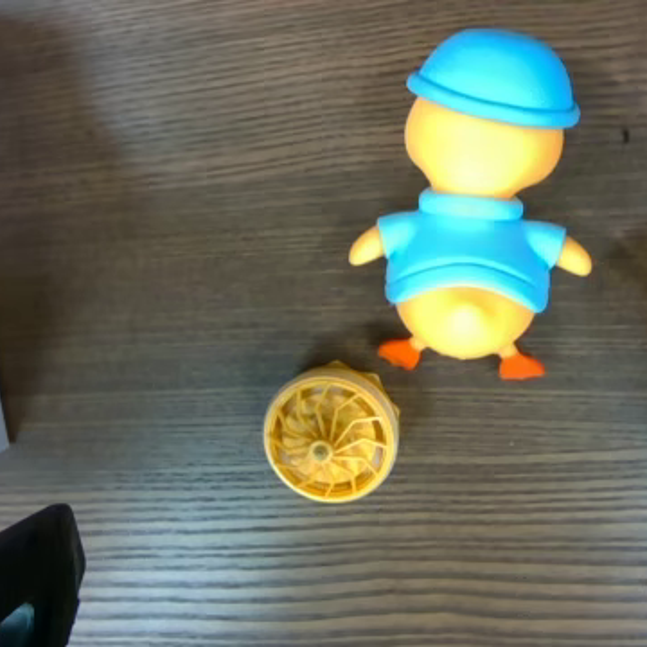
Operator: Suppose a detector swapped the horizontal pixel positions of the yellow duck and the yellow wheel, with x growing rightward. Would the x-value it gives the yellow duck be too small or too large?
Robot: too small
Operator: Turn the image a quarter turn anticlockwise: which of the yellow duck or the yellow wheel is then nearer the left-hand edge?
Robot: the yellow duck
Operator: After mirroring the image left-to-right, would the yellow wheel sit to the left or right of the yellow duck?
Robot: right
